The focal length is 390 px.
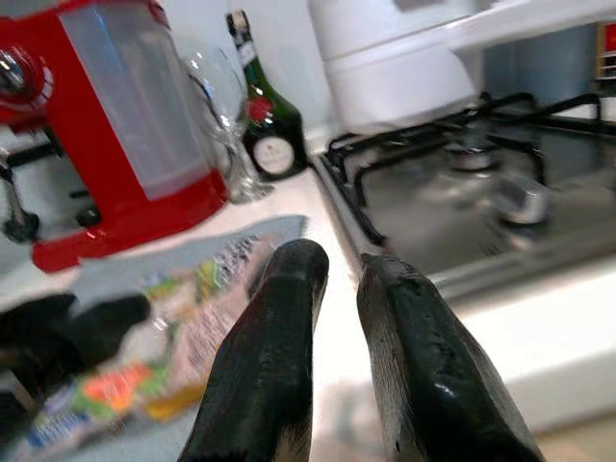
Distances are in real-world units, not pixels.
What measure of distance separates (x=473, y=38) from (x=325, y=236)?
240mm

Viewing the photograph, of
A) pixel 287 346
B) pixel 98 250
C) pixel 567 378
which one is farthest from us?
pixel 98 250

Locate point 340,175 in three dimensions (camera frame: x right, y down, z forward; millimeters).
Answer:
(44, -61, 466)

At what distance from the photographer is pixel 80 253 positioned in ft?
1.642

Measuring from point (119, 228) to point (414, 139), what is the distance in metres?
0.376

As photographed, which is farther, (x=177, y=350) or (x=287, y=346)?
(x=177, y=350)

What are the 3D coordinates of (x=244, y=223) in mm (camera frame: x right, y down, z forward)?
(-69, -4, 460)

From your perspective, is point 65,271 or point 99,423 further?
point 65,271

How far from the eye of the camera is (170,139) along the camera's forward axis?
47.9cm

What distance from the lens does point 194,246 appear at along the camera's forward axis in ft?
1.372

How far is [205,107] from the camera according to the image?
0.553m

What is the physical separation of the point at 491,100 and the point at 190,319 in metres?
0.410

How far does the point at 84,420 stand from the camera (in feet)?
0.619

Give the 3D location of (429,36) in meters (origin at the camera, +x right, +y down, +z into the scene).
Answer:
(0.127, -0.192, 0.390)

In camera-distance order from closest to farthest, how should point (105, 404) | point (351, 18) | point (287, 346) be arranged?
point (287, 346) < point (105, 404) < point (351, 18)

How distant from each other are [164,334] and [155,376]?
29mm

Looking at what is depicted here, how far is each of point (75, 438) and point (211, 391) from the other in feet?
0.576

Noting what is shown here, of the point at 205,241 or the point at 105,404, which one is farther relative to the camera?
the point at 205,241

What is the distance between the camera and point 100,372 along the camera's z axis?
0.686ft

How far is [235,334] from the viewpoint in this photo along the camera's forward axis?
0.067 m

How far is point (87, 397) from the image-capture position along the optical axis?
0.196 m

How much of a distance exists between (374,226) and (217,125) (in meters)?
0.328

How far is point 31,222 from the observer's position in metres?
0.539
